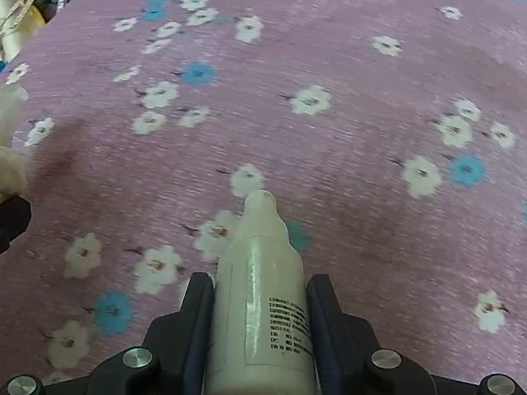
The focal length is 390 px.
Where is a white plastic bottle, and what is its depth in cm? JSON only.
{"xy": [261, 366], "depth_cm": 8.2}
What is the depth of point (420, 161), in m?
0.21
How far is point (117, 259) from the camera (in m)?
0.19
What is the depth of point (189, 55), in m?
0.27
